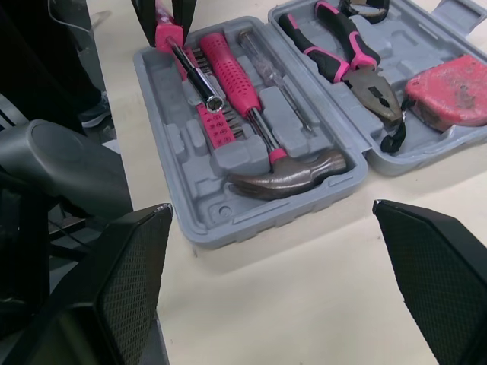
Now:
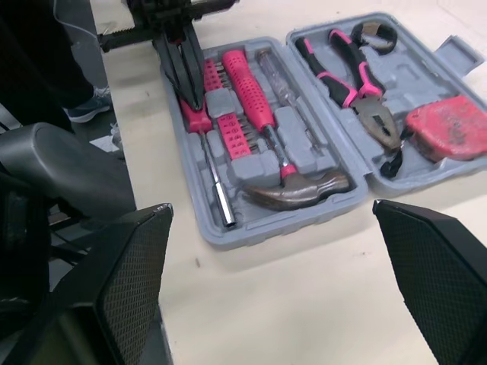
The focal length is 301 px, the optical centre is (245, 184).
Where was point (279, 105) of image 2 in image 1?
[264, 86]
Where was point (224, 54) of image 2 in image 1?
[202, 39]
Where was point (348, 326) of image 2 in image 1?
[356, 325]
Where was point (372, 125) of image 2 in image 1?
[368, 97]
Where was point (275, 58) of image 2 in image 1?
[257, 38]
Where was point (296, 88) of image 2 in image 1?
[281, 67]
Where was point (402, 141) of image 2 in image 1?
[404, 112]
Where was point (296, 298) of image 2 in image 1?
[295, 297]
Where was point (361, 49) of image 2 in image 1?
[350, 18]
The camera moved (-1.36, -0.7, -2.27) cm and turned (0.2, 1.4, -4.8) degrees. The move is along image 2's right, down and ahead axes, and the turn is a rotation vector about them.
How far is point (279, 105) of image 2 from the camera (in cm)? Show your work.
Match in image 1: (264, 86)
Lens distortion: small
With the camera's turn undone = (264, 86) rotated by (-0.2, -1.4, 4.8) degrees = (265, 89)
Disparity in y = 89 - 105 = -16 px
Pixels from centre = 89 - 184 = -95 px
Depth = (focal length * move down - pixels from centre * move ahead) / disparity = (301 * (-0.7) - (-95) * (-2.27)) / (-16) = (-210.7 - 215.65) / (-16) = -426.35 / (-16) = 26.6 cm
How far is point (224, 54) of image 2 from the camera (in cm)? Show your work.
Match in image 1: (202, 39)
Lens distortion: small
With the camera's turn undone = (202, 39) rotated by (-0.2, -1.4, 4.8) degrees = (207, 36)
Disparity in y = 36 - 54 = -18 px
Pixels from centre = 36 - 184 = -148 px
Depth = (focal length * move down - pixels from centre * move ahead) / disparity = (301 * (-0.7) - (-148) * (-2.27)) / (-18) = (-210.7 - 335.96) / (-18) = -546.66 / (-18) = 30.4 cm
